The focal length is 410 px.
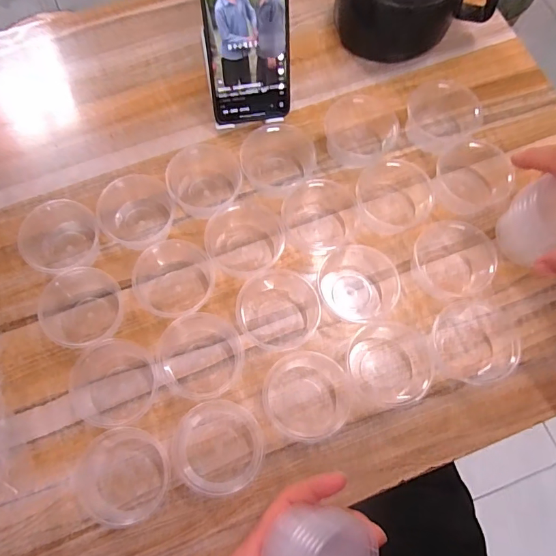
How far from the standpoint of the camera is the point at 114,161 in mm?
421

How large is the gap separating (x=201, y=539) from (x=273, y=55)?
43.2cm

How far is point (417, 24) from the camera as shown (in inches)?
19.07

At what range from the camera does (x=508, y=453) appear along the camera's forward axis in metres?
1.021

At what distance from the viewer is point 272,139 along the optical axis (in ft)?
1.433

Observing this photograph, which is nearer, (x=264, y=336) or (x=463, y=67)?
(x=264, y=336)

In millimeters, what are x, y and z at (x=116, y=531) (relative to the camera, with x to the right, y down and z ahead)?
(-127, 199, 285)

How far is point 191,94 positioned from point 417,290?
311mm

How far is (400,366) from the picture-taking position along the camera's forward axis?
363 mm

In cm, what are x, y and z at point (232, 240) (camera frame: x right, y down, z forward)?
(-4.5, -3.2, 39.3)

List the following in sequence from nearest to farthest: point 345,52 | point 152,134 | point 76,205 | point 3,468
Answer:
point 3,468 < point 76,205 < point 152,134 < point 345,52

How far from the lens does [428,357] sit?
14.43 inches

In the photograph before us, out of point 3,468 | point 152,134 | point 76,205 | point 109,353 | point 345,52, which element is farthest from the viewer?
point 345,52

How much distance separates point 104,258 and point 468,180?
36.5cm

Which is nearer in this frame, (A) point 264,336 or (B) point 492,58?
(A) point 264,336

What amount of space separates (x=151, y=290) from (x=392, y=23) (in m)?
0.377

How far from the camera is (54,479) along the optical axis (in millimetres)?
295

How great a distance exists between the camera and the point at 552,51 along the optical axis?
1.582 m

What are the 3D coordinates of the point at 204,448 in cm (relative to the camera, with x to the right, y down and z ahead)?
(-6.1, 14.1, 31.6)

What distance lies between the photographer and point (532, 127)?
1.567 ft

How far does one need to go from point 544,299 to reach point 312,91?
0.310 m

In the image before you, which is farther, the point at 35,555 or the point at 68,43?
the point at 68,43

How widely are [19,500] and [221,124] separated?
390 millimetres
